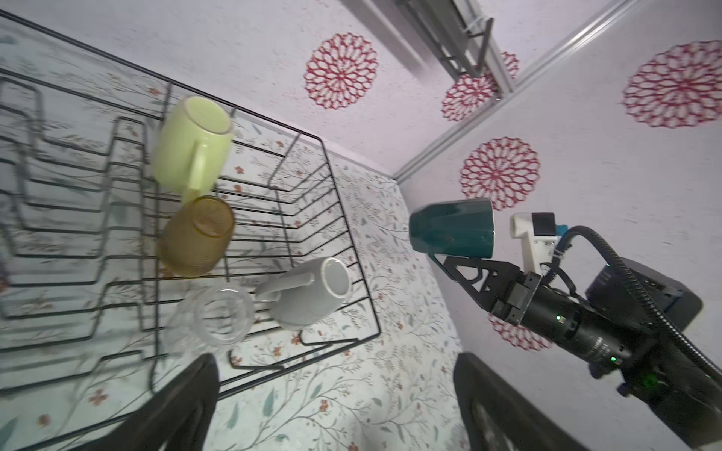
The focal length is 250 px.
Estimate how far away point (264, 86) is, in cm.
54.6
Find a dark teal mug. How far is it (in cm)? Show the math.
Location: (451, 230)
Opposite edges: (410, 240), (493, 231)
Span in pixels = √((493 − 410)² + (240 − 231)²) = 83 px
True span ≈ 11.4 cm
Depth = focal length × true span / span in pixels = 250 × 11.4 / 83 = 34.3 cm
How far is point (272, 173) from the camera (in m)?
0.519
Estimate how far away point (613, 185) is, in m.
0.579
